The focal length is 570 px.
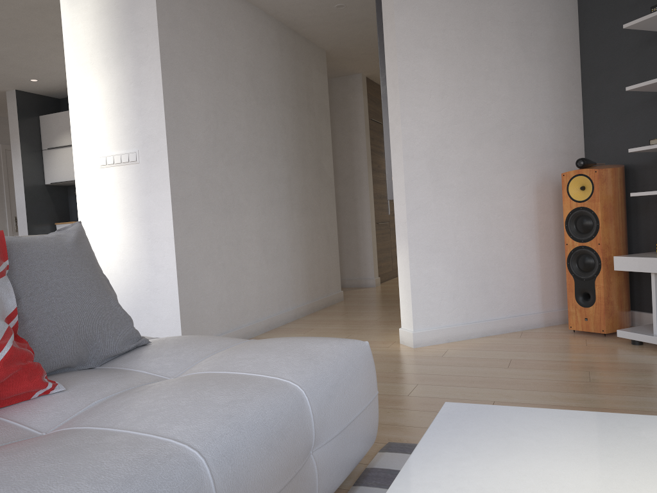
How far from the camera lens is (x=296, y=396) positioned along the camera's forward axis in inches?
53.5

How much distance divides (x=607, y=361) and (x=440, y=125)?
1639 mm

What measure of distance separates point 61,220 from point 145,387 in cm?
616

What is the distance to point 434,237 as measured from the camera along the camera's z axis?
3514 mm

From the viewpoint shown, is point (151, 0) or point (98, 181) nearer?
point (151, 0)

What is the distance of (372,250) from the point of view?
6.70 meters

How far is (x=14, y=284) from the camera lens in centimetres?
150

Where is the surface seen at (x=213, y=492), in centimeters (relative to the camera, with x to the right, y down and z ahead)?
(-20, 44, 101)

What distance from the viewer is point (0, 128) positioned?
7629mm

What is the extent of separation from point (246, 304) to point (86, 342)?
2.48 meters

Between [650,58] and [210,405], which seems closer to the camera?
[210,405]

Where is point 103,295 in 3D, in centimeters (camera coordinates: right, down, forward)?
(-67, 15, 170)

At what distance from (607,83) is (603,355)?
1.83m

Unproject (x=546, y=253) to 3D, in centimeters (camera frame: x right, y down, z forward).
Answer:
(147, 5, 384)

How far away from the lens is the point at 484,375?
2786mm

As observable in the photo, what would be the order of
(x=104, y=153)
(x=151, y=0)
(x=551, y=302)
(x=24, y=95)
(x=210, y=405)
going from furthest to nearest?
(x=24, y=95) > (x=551, y=302) > (x=104, y=153) > (x=151, y=0) > (x=210, y=405)

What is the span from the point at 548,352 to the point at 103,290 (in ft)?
7.96

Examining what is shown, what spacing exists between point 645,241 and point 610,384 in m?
1.42

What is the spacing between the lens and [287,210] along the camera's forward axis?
475 cm

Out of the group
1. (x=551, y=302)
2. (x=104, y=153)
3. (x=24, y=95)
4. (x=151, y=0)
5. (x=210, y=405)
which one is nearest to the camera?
(x=210, y=405)

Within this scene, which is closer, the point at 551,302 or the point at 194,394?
the point at 194,394

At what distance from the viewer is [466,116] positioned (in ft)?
11.8

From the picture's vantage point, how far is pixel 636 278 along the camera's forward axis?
364 centimetres
